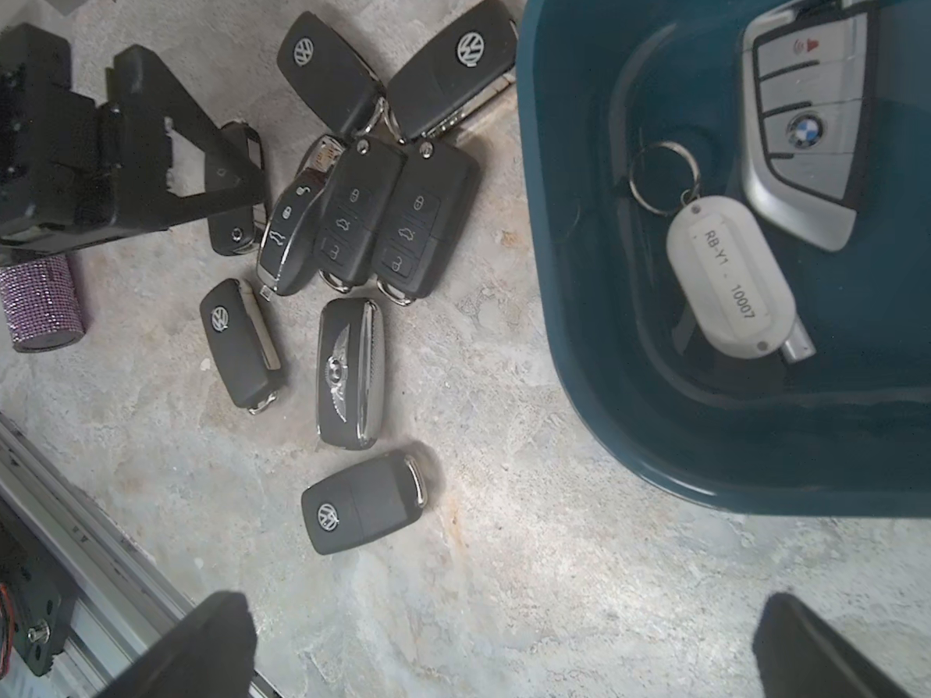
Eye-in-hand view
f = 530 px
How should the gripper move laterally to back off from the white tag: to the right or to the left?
Left.

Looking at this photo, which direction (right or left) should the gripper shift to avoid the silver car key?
Left.

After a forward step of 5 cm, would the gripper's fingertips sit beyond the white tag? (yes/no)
No.

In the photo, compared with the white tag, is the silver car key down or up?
Up.

